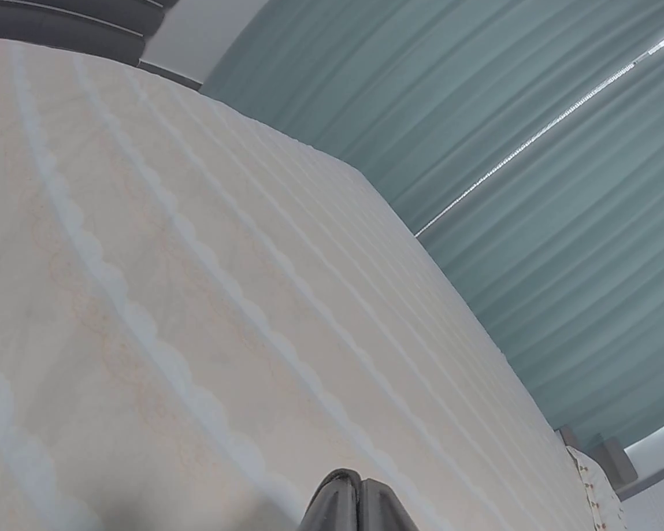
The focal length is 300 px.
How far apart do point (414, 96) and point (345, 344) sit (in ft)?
5.090

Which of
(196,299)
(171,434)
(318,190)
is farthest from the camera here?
(318,190)

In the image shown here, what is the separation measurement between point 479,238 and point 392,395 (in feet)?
4.246

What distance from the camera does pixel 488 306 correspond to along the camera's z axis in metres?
1.352

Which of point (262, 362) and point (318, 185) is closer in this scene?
point (262, 362)

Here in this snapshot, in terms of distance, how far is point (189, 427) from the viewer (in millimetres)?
120

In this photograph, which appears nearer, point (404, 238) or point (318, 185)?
point (318, 185)

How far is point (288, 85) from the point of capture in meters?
1.732

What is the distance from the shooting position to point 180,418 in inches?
4.73

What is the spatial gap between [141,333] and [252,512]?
0.105 meters

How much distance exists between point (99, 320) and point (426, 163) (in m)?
1.526

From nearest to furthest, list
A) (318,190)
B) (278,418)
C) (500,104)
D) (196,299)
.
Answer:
(278,418) → (196,299) → (318,190) → (500,104)

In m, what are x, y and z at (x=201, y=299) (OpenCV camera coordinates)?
(-0.084, 0.019, 0.184)

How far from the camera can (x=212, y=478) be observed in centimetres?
10.8

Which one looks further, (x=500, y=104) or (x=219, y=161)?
(x=500, y=104)

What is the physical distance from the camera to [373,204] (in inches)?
36.69

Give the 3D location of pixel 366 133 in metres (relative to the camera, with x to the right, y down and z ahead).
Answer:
(0.168, -0.701, 1.555)

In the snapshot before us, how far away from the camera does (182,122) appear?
1.138ft

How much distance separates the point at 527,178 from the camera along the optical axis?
4.057 feet

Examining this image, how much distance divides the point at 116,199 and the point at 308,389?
0.618ft

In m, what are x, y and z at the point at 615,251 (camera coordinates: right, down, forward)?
(1.317, -0.141, 1.071)

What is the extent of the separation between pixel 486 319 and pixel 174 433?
151.6cm

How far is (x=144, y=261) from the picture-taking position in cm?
17.1
